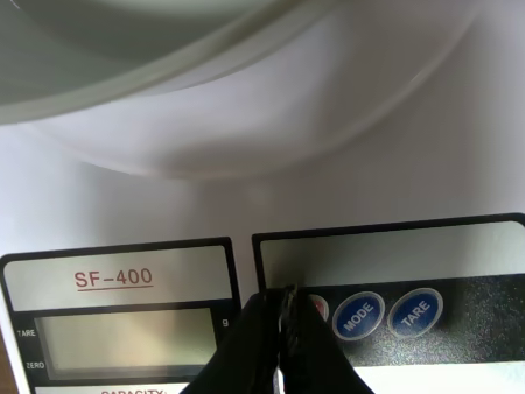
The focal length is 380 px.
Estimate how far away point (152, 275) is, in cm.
10.2
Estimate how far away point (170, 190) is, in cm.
9.7
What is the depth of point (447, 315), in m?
0.10
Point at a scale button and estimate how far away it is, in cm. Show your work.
Pixel: (357, 316)
Edge pixels: (347, 298), (370, 332)
Span in pixels = √((370 - 347)² + (332 - 298)²) = 41 px
Real span ≈ 1.1 cm
Distance = focal length · real span / span in pixels = 380 · 1.1 / 41 = 10.2 cm
